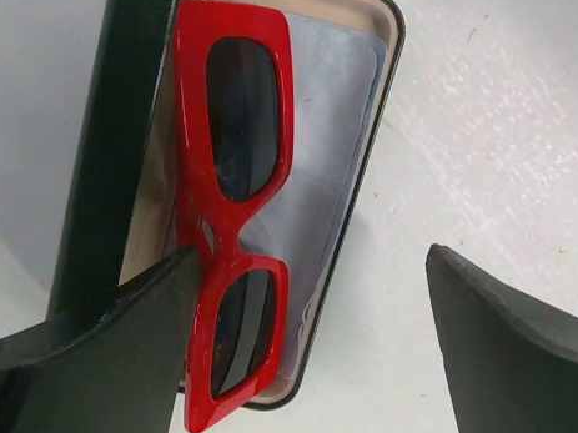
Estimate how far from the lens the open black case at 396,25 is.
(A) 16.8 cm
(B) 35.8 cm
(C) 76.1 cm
(A) 16.8 cm
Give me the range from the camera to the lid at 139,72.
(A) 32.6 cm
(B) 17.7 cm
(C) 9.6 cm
(C) 9.6 cm
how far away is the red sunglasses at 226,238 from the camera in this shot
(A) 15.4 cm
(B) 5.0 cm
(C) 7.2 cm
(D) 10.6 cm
(A) 15.4 cm
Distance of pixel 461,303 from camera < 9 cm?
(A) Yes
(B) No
(B) No
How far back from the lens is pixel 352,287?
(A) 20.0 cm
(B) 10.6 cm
(A) 20.0 cm
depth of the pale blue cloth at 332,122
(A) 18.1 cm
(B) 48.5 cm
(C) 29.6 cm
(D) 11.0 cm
(A) 18.1 cm
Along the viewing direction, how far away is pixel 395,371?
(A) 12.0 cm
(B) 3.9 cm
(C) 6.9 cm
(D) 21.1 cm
(D) 21.1 cm
